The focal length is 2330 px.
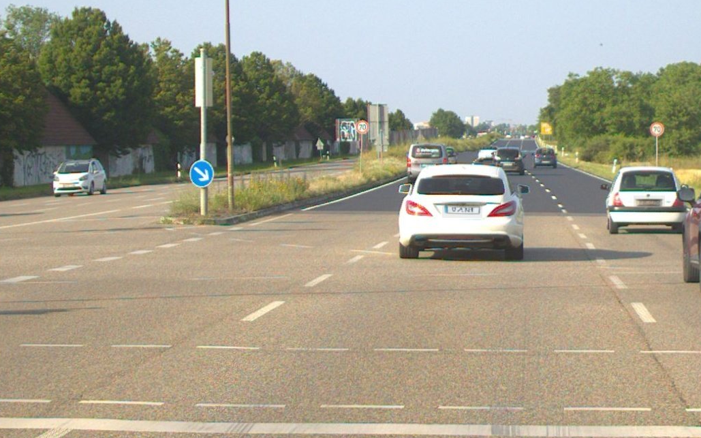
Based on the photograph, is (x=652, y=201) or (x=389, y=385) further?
(x=652, y=201)

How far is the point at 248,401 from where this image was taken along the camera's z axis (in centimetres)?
1545

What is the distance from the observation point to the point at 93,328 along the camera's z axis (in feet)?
70.7

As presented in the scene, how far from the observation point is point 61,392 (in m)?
15.7

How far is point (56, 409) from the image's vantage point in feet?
48.1

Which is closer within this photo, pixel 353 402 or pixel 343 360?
pixel 353 402

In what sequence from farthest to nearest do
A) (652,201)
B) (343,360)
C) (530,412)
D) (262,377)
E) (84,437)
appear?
(652,201), (343,360), (262,377), (530,412), (84,437)

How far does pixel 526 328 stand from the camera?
2207 centimetres

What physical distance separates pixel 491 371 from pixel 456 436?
4.23 meters

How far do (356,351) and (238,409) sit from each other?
15.3 feet

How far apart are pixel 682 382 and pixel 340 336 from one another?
491 cm

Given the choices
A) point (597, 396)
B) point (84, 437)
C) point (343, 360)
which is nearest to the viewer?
point (84, 437)

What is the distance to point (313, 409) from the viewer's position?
15.0m

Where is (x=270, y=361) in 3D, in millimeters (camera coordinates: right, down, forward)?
(-626, 1107, 18300)

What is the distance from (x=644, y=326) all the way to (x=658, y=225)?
25.3 meters

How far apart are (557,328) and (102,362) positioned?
5.53 metres

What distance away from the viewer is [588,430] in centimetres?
1387

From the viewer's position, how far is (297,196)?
2557 inches

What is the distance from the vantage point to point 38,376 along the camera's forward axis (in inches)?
663

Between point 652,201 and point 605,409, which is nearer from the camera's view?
point 605,409

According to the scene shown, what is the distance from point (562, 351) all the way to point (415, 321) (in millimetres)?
3899

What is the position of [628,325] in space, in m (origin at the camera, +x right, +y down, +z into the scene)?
(2.68, 1.03, 22.38)

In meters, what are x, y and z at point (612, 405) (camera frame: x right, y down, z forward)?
(1.72, 1.22, 15.28)
